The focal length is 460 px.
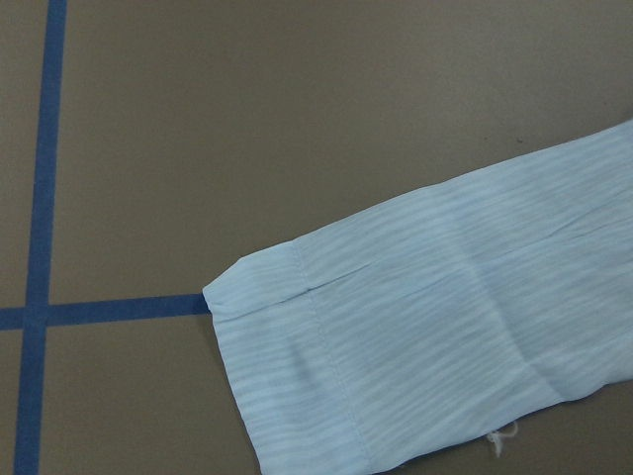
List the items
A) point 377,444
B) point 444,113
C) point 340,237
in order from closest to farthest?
1. point 377,444
2. point 340,237
3. point 444,113

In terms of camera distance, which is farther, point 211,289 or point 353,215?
point 353,215

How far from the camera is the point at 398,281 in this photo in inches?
9.13

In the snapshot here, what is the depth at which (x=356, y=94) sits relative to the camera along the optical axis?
0.863 ft

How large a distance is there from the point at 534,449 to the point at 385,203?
0.139 m

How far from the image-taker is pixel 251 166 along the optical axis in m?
0.242

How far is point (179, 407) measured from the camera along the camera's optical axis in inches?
8.07

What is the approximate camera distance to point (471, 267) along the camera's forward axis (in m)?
0.239

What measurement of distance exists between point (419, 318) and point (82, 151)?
190mm

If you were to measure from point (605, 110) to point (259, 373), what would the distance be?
257 millimetres

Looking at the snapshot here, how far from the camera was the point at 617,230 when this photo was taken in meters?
0.256

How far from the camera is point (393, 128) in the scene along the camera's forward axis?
259 millimetres

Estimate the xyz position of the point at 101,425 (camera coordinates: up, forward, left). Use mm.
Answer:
(-80, 199, 94)

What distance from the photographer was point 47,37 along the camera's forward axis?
25.1 cm

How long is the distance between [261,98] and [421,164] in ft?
0.315

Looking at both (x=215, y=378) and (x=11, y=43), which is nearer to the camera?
(x=215, y=378)

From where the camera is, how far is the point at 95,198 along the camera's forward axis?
228 millimetres

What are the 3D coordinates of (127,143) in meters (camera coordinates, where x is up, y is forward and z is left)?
(0.050, 0.238, 0.098)

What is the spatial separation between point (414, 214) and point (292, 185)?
67 millimetres

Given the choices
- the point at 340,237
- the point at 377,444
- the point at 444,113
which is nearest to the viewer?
the point at 377,444

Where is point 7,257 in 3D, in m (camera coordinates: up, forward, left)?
(-0.008, 0.215, 0.145)

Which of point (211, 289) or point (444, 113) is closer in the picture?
point (211, 289)

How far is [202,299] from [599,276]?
8.21 inches
